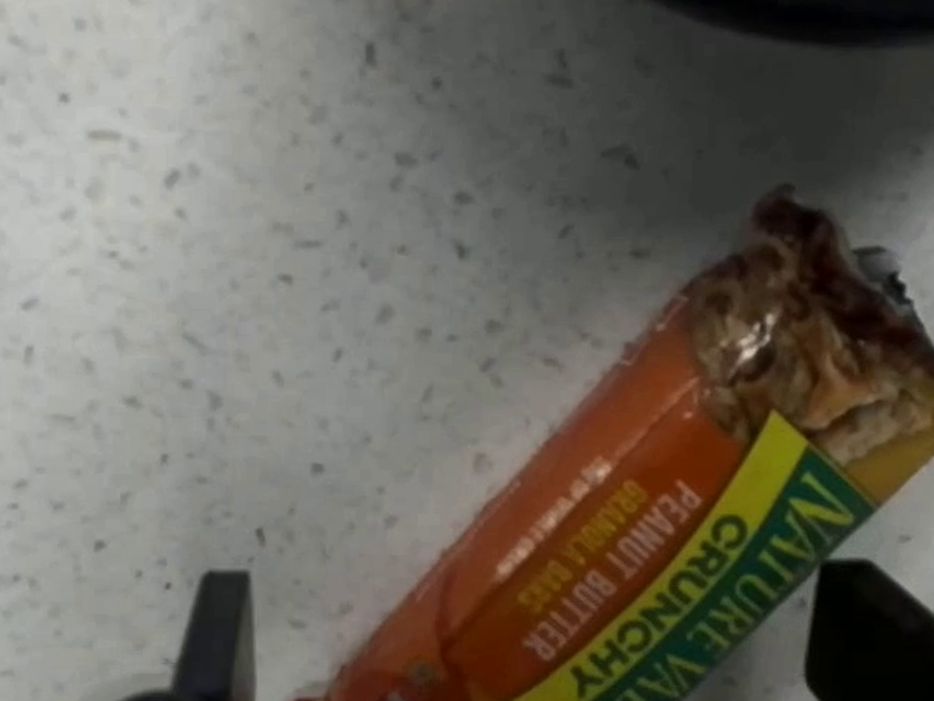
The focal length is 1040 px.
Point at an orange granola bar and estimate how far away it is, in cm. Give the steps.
Pixel: (612, 558)
Endpoints: (531, 458), (732, 648)
Size in the image = √((732 − 531)² + (648 − 458)²) = 277 px
Real size ≈ 4.3 cm
Depth = focal length × real size ÷ size in the image = 1040 × 4.3 ÷ 277 = 16.1 cm
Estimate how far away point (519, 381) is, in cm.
17.3
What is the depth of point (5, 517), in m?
0.172
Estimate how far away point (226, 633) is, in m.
0.136
